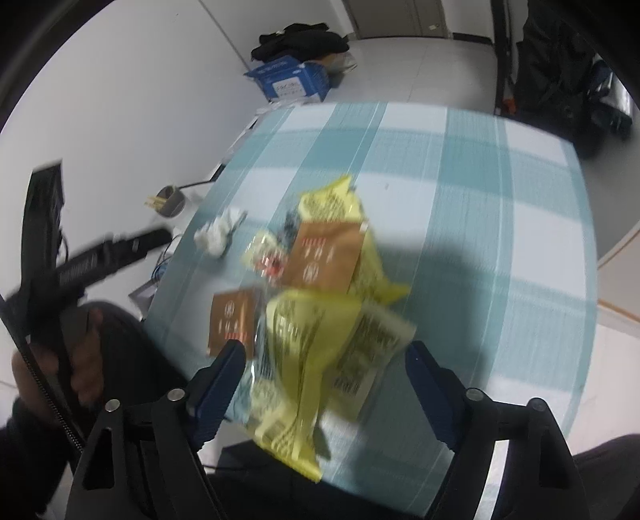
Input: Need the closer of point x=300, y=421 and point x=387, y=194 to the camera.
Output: Point x=300, y=421
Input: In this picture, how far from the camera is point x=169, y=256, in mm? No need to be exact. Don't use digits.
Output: Seven hundred ninety-three millimetres
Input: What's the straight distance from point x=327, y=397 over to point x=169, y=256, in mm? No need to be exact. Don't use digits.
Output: Eight hundred ninety-four millimetres
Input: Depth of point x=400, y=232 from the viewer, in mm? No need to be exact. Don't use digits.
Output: One hundred eighty-six millimetres
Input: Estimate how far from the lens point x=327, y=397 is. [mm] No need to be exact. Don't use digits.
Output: One hundred fifty millimetres
